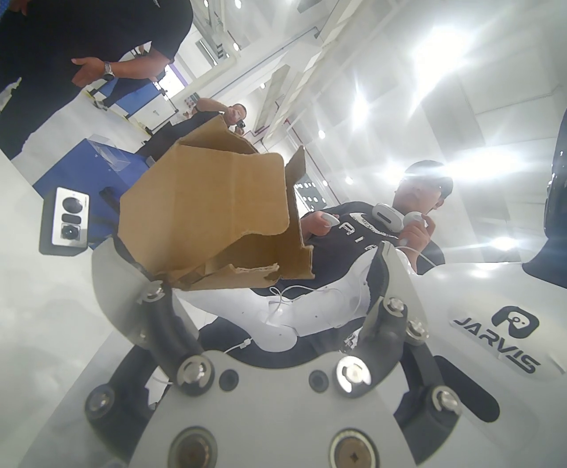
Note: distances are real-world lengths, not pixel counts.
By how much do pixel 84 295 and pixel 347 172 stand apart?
701.7 cm

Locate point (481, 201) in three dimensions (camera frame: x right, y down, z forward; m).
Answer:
(4.289, -0.675, 4.160)

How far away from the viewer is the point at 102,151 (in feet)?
1.876

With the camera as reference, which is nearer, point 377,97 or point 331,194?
point 377,97

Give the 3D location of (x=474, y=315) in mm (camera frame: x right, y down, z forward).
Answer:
(200, 82, 199)

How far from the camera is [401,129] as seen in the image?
4.642m

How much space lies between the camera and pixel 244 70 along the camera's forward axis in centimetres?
494.7

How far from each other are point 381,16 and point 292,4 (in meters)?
1.799

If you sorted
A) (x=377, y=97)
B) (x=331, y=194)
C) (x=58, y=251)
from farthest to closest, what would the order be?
(x=331, y=194), (x=377, y=97), (x=58, y=251)

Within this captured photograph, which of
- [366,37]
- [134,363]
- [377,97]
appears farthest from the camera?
[377,97]

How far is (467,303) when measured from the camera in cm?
21.4

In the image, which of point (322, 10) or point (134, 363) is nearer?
point (134, 363)

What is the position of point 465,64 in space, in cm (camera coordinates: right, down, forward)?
(309.9, -276.0, 308.5)

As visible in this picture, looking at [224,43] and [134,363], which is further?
[224,43]

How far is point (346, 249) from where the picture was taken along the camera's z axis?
77.9 centimetres

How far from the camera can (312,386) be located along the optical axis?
0.185 feet

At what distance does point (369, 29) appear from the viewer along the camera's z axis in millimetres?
3902

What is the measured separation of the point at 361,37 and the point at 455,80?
2.094 meters

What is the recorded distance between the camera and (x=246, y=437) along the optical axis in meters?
0.046

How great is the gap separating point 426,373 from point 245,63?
640.9cm

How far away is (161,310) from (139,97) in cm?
540.9

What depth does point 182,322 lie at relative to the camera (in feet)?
0.241

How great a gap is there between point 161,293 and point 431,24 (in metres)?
5.244
